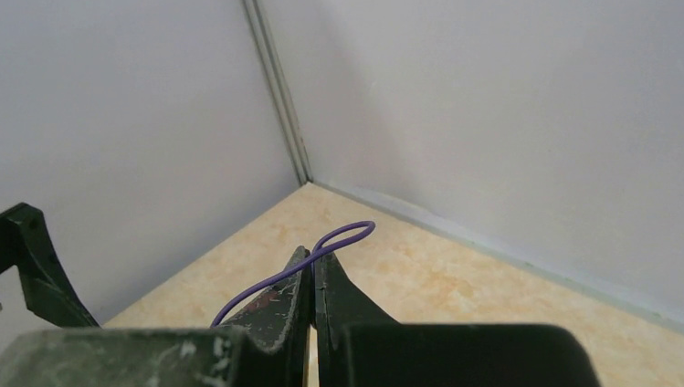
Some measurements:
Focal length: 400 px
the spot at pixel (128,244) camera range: 733 mm
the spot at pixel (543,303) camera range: 557 mm
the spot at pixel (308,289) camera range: 105 mm
